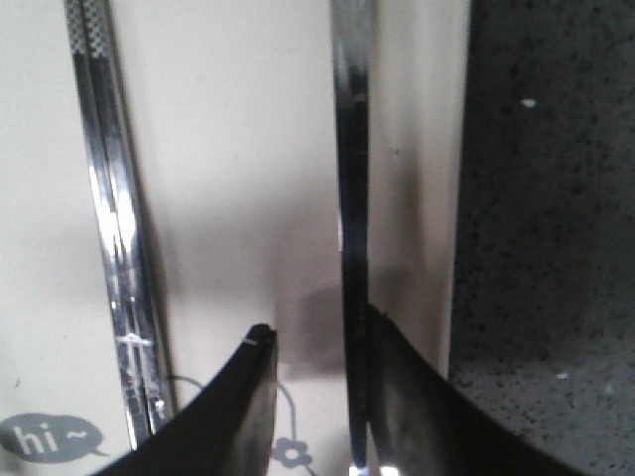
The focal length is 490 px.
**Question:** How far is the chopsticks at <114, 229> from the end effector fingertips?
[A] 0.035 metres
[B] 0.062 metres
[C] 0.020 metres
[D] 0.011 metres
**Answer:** [B] 0.062 metres

